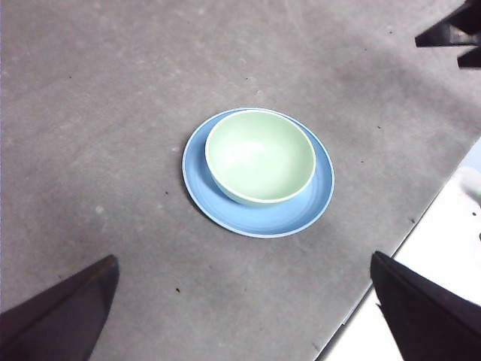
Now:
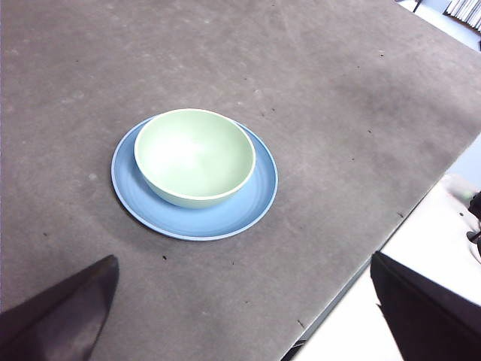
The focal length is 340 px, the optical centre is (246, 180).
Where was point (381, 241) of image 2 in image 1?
[392, 250]
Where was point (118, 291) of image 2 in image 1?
[137, 330]
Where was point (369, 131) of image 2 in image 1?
[378, 126]
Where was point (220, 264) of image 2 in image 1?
[233, 292]
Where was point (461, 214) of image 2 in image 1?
[474, 214]
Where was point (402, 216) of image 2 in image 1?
[413, 222]
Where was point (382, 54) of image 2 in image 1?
[391, 31]
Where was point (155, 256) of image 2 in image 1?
[169, 290]
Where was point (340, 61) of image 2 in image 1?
[345, 44]
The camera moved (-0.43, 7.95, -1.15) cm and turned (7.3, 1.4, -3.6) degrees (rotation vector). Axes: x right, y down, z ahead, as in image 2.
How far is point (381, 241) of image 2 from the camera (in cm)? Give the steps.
Match in image 1: (392, 250)
Lens distortion: small
With the camera's turn undone = (392, 250) rotated by (-7.3, -1.4, 3.6) degrees = (381, 305)
Shift in y = 305 − 241 = 64 px
Pixels from centre = 305 − 180 = 125 px
Depth = (focal length × move down − pixels from centre × move ahead) / shift = (340 × 7.95 − 125 × (-1.15)) / 64 = (2703 − (-143.75)) / 64 = 2846.75 / 64 = 44.5 cm
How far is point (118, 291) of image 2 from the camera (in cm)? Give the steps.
Match in image 1: (137, 330)
Lens distortion: small
With the camera's turn undone = (137, 330) rotated by (-7.3, -1.4, 3.6) degrees = (109, 379)
Shift in y = 379 − 291 = 88 px
Pixels from centre = 379 − 180 = 199 px
Depth = (focal length × move down − pixels from centre × move ahead) / shift = (340 × 7.95 − 199 × (-1.15)) / 88 = (2703 − (-228.85)) / 88 = 2931.85 / 88 = 33.3 cm
